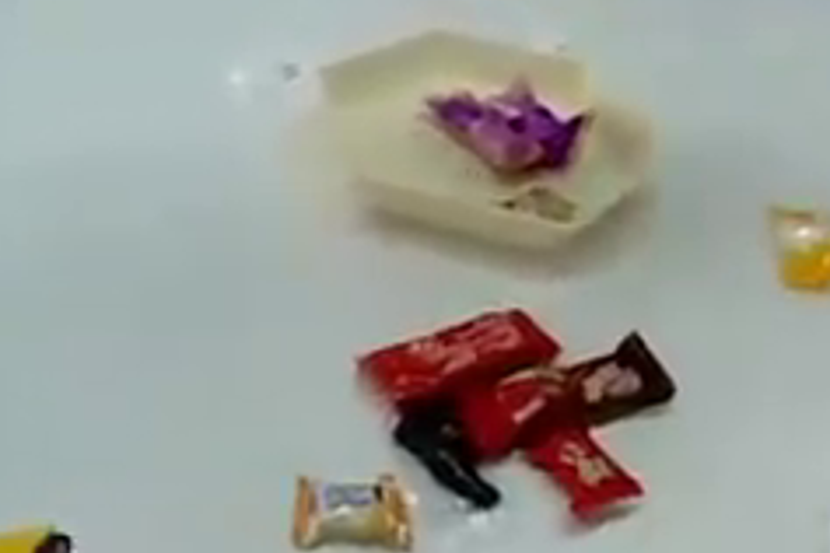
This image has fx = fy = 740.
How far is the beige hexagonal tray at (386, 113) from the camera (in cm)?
45.4
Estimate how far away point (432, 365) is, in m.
0.299
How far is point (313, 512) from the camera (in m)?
0.244
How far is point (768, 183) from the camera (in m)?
0.479
